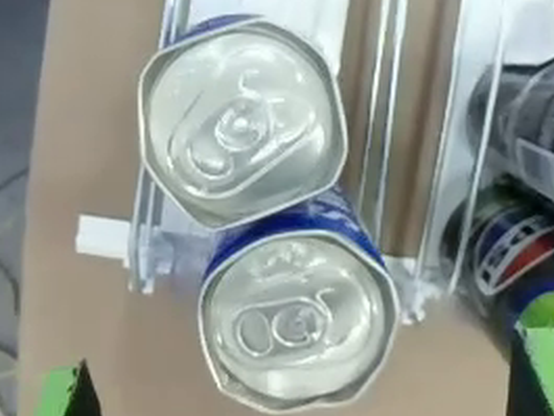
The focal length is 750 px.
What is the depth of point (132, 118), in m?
0.319
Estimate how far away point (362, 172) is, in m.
0.324
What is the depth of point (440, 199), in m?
0.322
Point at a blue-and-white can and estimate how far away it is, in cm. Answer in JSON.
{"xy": [297, 304], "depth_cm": 18.6}
